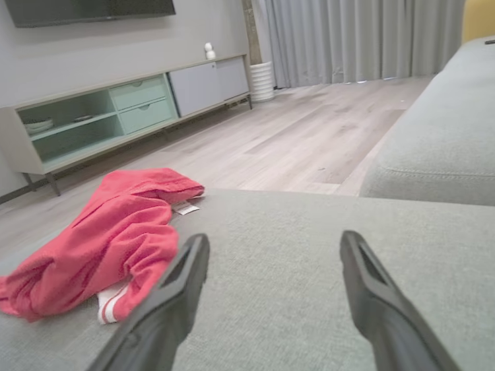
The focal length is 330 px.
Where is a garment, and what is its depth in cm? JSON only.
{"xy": [113, 249], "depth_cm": 27.7}
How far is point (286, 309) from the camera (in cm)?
23.4
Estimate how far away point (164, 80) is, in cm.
226.7
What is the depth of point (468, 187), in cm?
48.4
